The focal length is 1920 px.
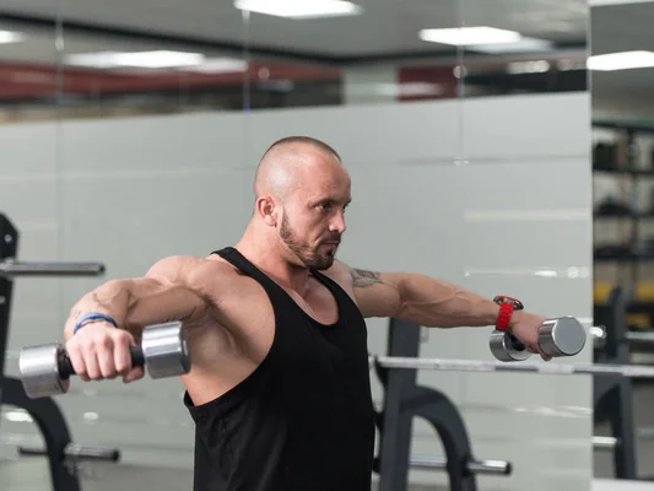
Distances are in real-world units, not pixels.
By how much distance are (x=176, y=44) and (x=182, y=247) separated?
84cm

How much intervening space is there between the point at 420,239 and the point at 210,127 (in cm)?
117

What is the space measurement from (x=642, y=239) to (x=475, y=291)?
24.6 inches

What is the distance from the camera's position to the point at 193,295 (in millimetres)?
3376

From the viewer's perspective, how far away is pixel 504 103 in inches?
273

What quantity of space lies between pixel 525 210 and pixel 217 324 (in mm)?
3492

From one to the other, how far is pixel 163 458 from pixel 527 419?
1.76 m

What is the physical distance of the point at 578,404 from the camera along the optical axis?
6851 millimetres

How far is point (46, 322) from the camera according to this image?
27.6ft

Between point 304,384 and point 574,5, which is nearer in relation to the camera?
point 304,384

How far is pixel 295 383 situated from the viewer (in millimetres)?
3461

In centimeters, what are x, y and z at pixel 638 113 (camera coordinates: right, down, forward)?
(109, -46, 672)

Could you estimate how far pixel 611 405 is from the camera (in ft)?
22.6

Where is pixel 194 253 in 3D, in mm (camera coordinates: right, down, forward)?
(-543, 33, 7875)

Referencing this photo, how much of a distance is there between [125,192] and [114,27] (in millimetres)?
698

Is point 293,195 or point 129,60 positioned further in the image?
point 129,60

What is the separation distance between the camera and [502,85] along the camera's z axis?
22.8 ft

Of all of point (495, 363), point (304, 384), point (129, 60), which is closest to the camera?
point (304, 384)

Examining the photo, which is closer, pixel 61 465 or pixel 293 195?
pixel 293 195

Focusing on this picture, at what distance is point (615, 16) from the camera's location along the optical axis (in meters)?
6.70

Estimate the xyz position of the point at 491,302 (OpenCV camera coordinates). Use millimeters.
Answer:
(367, 128, 4295)

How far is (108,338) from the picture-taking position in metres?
2.61

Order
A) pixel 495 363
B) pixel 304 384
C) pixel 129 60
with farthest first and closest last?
pixel 129 60 > pixel 495 363 > pixel 304 384
